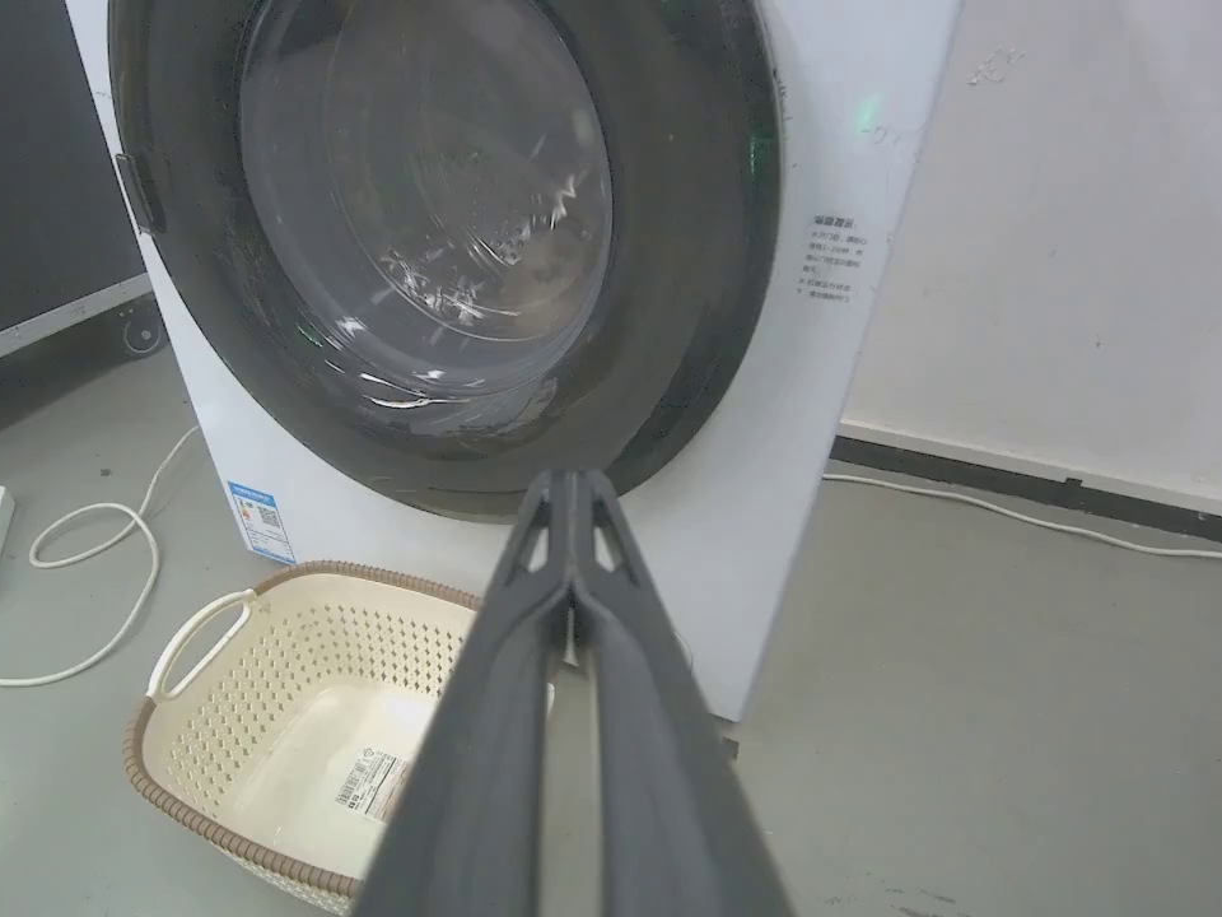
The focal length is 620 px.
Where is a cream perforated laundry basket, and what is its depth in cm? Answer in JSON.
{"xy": [273, 743], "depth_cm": 59.7}
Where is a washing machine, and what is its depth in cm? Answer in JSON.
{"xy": [516, 214], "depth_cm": 43.6}
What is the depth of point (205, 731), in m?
0.528
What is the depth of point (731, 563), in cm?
49.2
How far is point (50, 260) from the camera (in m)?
1.051
